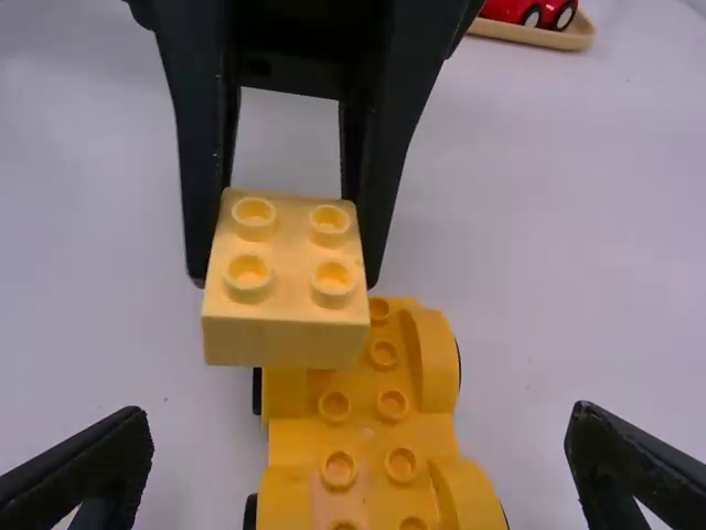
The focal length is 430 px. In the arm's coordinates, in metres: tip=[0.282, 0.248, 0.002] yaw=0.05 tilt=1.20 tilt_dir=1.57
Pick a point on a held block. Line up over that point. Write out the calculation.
Held block: pixel (285, 282)
Where the gripper would land: (347, 455)
Offset right in the picture ≈ -0.018 m
Offset up in the picture ≈ 0.019 m
Picture right, in the arm's axes = (cos(yaw), sin(yaw)) = (cos(0.05), sin(0.05)) = (0.999, 0.050)
Picture up, in the arm's axes = (-sin(yaw), cos(yaw)) = (-0.050, 0.999)
Move = offset right * picture right + offset up * picture up = -0.018 * (0.999, 0.050) + 0.019 * (-0.050, 0.999) = (-0.019, 0.018) m
Target = tip + move = (0.282, 0.248) + (-0.019, 0.018) = (0.263, 0.266) m
Length of the move = sqrt((-0.019)^2 + 0.018^2) = 0.026 m
Lined up before moving (within 0.02 m)? 0.026 >= 0.02, so no
